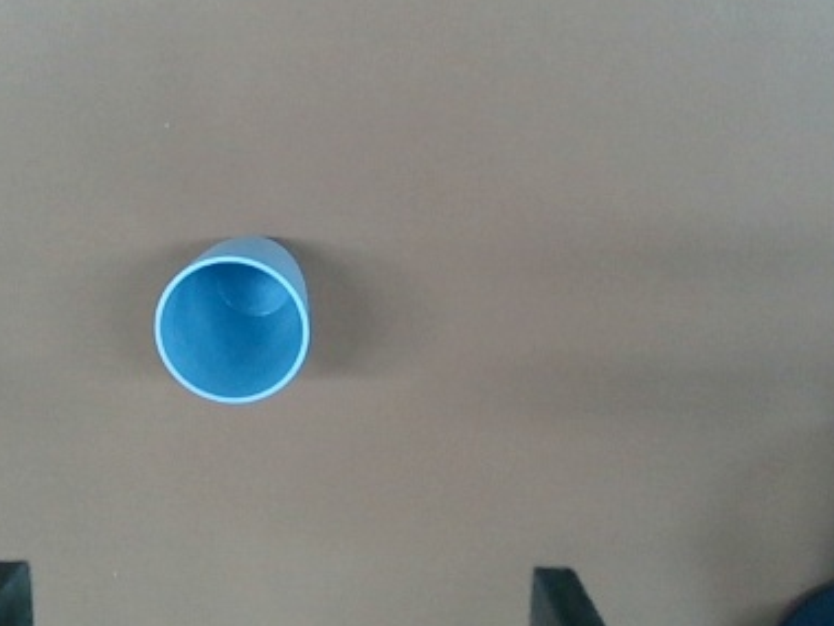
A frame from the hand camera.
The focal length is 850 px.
### Relative to my fingertips, how far to the side is the empty cup @ (233, 319) (cm)?
left: 5.5 cm

### Given the gripper's current pointing direction, how far ahead of the fingertips is the empty cup @ (233, 319) (cm)?
36.2 cm

